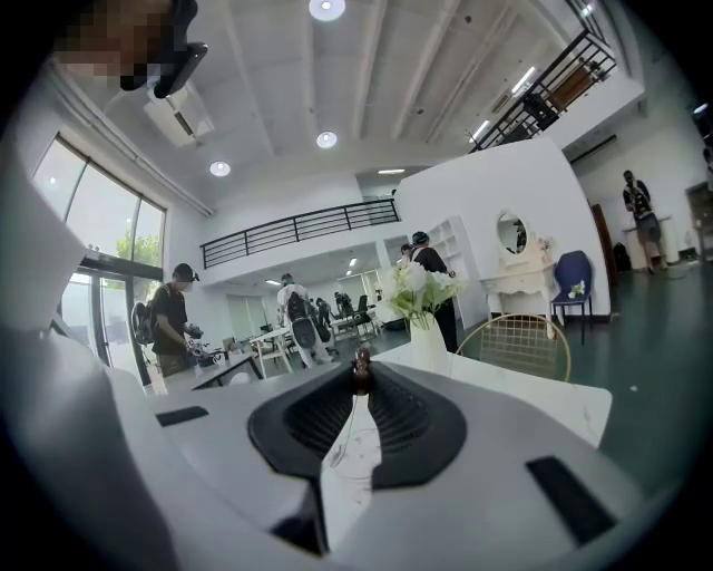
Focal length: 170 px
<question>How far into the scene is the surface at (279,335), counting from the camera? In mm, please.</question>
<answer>Maybe 2429 mm.</answer>
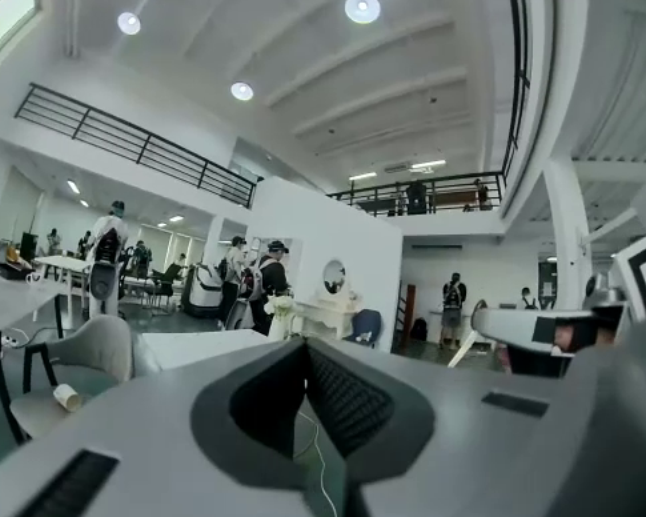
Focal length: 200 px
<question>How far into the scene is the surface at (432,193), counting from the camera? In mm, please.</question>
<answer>Maybe 3940 mm.</answer>
